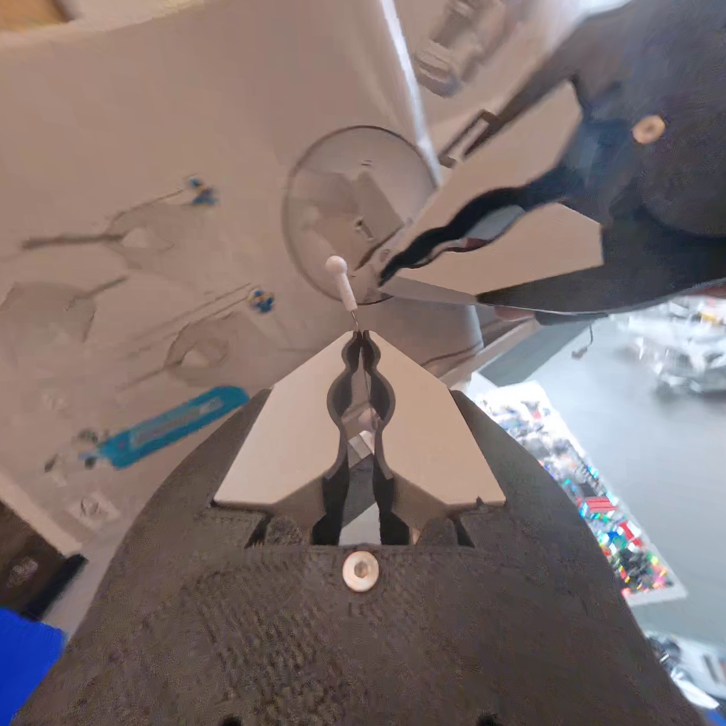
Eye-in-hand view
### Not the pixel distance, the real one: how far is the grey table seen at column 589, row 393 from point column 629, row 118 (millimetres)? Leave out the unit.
331

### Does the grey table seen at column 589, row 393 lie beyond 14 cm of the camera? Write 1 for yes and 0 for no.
1

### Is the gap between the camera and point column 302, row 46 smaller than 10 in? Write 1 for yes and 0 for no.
1

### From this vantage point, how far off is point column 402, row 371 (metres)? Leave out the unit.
0.105

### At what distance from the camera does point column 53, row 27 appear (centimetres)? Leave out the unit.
10.3

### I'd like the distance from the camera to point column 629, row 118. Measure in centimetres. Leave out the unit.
8.5

